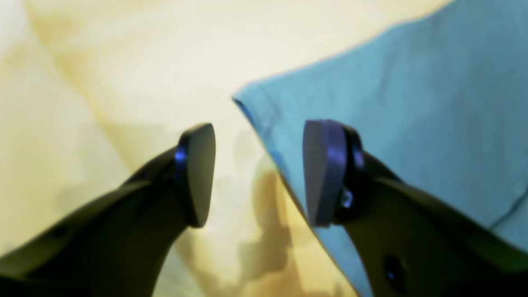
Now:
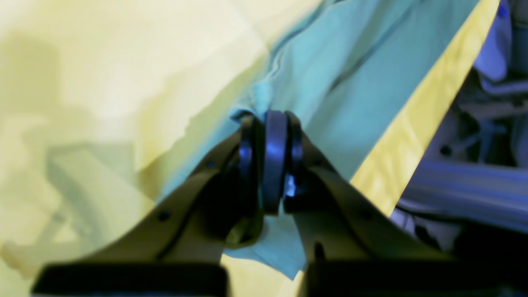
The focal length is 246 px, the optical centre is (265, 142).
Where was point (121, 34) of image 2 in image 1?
[260, 8]
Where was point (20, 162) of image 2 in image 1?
[156, 96]
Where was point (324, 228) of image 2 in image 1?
on the gripper
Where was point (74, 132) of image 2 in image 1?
[204, 80]
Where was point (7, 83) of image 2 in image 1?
[169, 31]
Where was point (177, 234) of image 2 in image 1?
on the gripper
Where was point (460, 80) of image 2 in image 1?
out of view
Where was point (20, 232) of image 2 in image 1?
[135, 158]
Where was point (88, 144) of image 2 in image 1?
[211, 93]
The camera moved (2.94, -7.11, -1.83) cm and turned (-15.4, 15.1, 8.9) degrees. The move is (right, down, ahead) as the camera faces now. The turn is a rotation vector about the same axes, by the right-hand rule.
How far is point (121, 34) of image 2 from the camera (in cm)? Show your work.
Match in image 1: (260, 8)
Lens distortion: small
Corrected for the turn = (260, 8) rotated by (15.4, -15.1, -8.9) degrees = (150, -99)
Disparity in y = -99 - 34 = -133 px
Pixels from centre = -99 - 142 = -241 px
Depth = (focal length * move down - pixels from centre * move ahead) / disparity = (246 * (-7.11) - (-241) * (-1.83)) / (-133) = (-1749.06 - 441.03) / (-133) = -2190.09 / (-133) = 16.5 cm
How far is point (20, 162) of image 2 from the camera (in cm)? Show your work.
Match in image 1: (156, 96)
Lens distortion: small
Corrected for the turn = (156, 96) rotated by (15.4, -15.1, -8.9) degrees = (35, 35)
Disparity in y = 35 - 162 = -127 px
Pixels from centre = 35 - 142 = -107 px
Depth = (focal length * move down - pixels from centre * move ahead) / disparity = (246 * (-7.11) - (-107) * (-1.83)) / (-127) = (-1749.06 - 195.81) / (-127) = -1944.87 / (-127) = 15.3 cm
